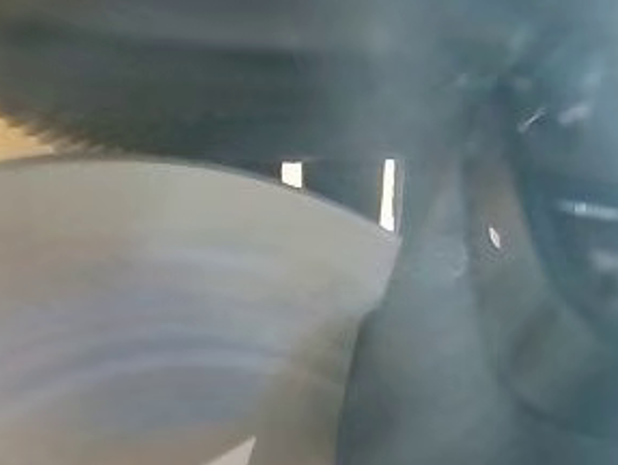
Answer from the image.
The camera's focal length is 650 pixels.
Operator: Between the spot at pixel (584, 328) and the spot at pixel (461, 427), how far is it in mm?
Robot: About 13 millimeters.
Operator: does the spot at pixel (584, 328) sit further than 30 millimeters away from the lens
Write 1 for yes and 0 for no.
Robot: 1
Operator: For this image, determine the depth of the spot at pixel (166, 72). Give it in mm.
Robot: It's 68 millimeters away.
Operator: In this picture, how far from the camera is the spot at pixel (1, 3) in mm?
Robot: Its depth is about 71 millimeters.
